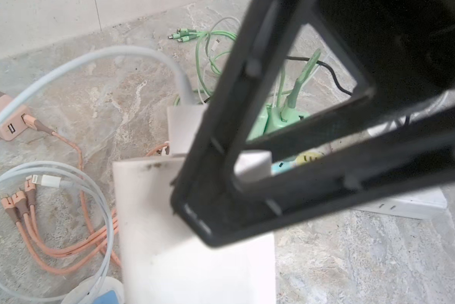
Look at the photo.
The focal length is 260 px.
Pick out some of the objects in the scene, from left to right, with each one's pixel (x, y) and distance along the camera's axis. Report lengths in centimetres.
1. orange charging cable: [21, 206], 24.4 cm
2. green charging cable: [182, 35], 47.5 cm

